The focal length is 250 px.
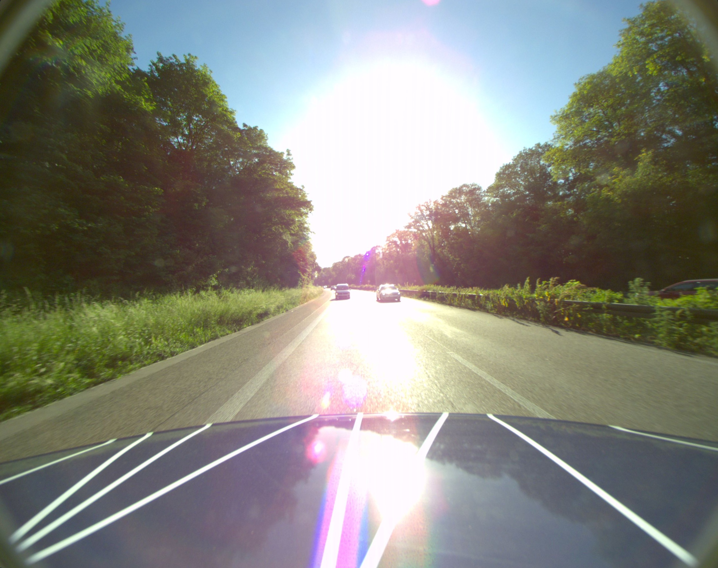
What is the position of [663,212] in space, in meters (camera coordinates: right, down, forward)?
(21.11, -5.18, 17.58)

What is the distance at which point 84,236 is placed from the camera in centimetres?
863

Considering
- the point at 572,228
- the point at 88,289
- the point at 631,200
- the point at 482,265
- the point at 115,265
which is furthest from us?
the point at 482,265

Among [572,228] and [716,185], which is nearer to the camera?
[716,185]

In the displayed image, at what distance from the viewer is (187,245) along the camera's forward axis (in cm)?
1378

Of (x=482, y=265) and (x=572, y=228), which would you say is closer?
(x=572, y=228)

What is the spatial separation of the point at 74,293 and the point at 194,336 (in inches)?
174

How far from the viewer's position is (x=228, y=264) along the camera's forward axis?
1871 centimetres

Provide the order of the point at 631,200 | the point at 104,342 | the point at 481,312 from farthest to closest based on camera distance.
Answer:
the point at 631,200 > the point at 481,312 > the point at 104,342

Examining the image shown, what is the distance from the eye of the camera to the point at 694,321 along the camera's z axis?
4.88 meters

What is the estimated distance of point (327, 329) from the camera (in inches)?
385

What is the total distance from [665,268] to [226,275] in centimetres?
3349

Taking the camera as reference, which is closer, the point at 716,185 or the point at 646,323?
the point at 646,323

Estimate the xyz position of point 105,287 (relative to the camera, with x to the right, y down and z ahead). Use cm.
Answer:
(-982, 2, 970)

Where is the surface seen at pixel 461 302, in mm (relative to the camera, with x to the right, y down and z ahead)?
(5902, 908, 14768)

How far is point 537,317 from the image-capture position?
30.5ft

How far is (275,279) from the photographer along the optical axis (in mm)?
30482

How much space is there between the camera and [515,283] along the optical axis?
3592 centimetres

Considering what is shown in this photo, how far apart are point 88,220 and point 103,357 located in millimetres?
7298

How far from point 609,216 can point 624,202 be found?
1.45 m

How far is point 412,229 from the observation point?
75.3 metres

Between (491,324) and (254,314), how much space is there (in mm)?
10043

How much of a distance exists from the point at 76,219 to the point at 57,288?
227cm
